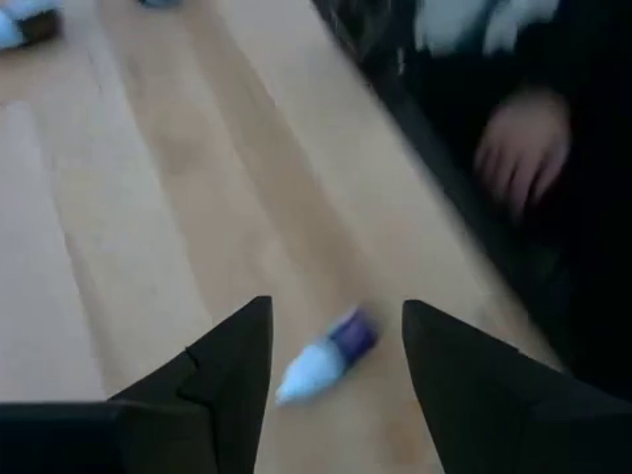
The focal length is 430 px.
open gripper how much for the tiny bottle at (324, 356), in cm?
Just about 1.8 cm.
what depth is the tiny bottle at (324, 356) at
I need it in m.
0.167 m.
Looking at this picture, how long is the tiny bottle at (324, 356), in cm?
Looks like 5.2 cm.
